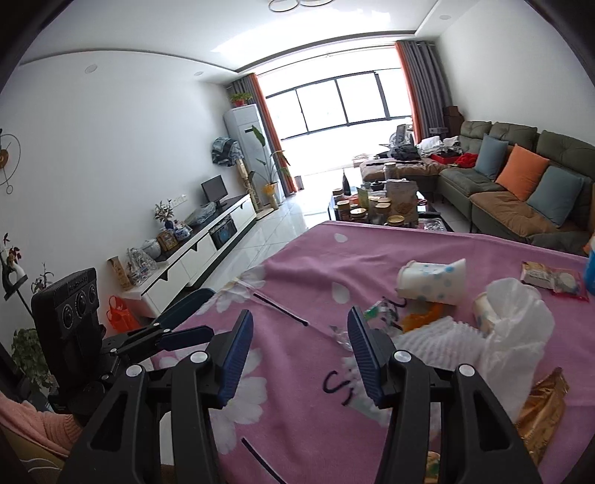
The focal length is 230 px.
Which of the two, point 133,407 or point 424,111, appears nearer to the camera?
point 133,407

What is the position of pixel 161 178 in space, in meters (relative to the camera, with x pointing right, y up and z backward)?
(-1.446, 0.826, -1.973)

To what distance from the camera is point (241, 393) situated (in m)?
0.204

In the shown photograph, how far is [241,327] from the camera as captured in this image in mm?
102

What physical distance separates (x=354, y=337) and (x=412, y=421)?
58 mm

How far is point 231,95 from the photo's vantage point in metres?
3.119

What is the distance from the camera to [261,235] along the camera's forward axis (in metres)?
2.646

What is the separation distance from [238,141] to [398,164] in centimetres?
232.5

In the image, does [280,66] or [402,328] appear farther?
[280,66]

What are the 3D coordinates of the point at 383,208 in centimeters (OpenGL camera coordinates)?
(38.4, 22.6, -98.3)

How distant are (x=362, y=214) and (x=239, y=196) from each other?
2338 mm

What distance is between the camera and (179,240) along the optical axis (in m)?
1.958

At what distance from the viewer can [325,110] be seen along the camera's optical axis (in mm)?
4243

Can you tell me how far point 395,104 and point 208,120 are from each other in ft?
12.253

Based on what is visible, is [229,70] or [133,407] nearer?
[133,407]

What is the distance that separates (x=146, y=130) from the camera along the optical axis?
5.662 ft

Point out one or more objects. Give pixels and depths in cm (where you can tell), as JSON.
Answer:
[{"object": "sealed snack packet", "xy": [550, 279]}, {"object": "gold foil wrapper", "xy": [543, 406]}, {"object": "tipped paper cup", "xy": [431, 279], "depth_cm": 21.2}, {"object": "white foam net", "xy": [439, 335]}, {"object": "green-edged clear wrapper", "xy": [379, 311]}, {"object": "counter", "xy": [298, 261], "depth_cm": 39.7}]

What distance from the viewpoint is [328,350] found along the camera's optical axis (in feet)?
0.754
